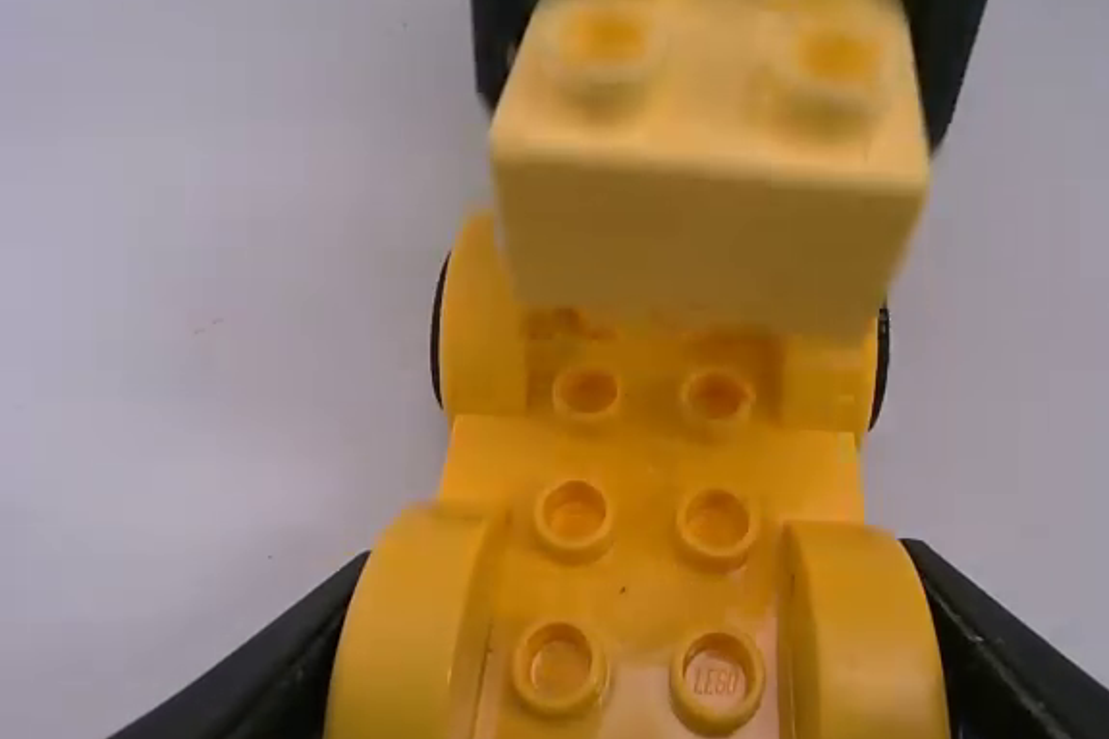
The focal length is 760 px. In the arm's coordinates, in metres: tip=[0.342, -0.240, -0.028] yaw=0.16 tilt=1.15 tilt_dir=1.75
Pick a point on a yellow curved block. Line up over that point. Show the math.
Yellow curved block: pixel (863, 699)
Spot straight below the gripper: (637, 589)
Error right in the picture ≈ 0.020 m
Error up in the picture ≈ -0.018 m
Picture right, in the arm's axes = (cos(yaw), sin(yaw)) = (cos(0.16), sin(0.16)) = (0.987, 0.159)
Picture up, in the arm's axes = (-sin(yaw), cos(yaw)) = (-0.159, 0.987)
Move = error right × picture right + error up × picture up = 0.020 × (0.987, 0.159) + (-0.018) × (-0.159, 0.987) = (0.023, -0.015) m
Goal = tip + move = (0.342, -0.240) + (0.023, -0.015) = (0.365, -0.255) m
Distance to move = √(0.023² + (-0.015)²) = 0.027 m
Lined up to begin with (within 0.02 m)? 0.027 ≥ 0.02, so no
